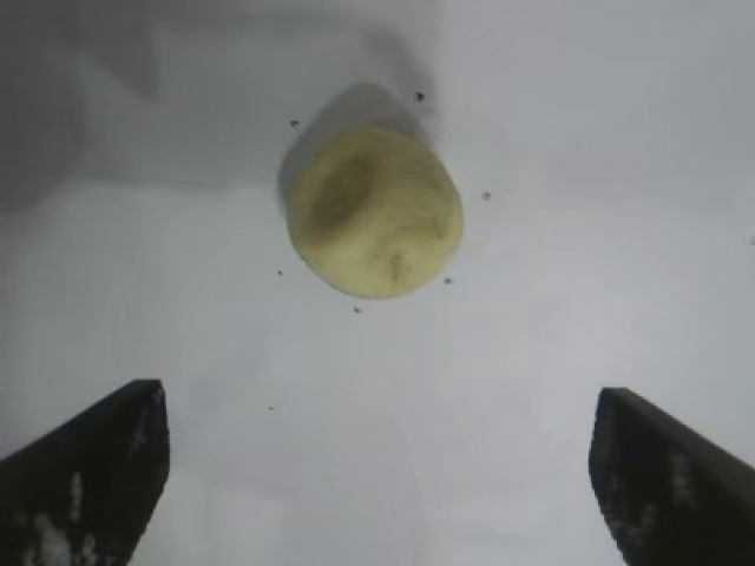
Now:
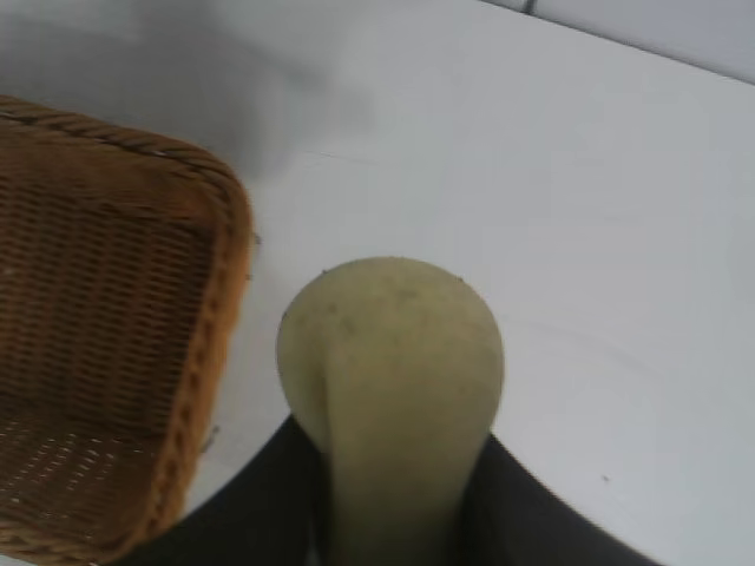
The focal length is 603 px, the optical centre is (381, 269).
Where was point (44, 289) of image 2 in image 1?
out of view
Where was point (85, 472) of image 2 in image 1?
out of view
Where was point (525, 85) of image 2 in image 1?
out of view
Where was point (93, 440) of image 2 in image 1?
out of view
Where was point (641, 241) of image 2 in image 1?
out of view
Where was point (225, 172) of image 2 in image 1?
out of view
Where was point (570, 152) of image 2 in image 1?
out of view
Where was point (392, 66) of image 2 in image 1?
out of view
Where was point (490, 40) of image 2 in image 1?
out of view
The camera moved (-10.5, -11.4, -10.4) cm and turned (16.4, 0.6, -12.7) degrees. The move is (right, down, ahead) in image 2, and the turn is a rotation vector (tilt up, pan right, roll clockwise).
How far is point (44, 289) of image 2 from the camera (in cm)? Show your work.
Match in image 1: out of view, so can't triangulate
Estimated depth ≈ 33.5 cm
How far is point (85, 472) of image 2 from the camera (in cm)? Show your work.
Match in image 1: out of view, so can't triangulate
Estimated depth ≈ 30.1 cm
